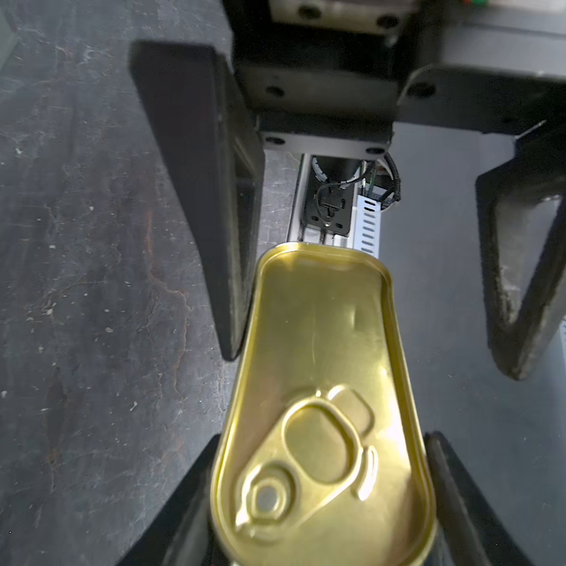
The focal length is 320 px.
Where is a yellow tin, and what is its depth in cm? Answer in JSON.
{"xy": [321, 488], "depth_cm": 7.3}
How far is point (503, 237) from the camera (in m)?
0.123
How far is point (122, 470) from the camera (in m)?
0.286
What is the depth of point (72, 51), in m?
0.401
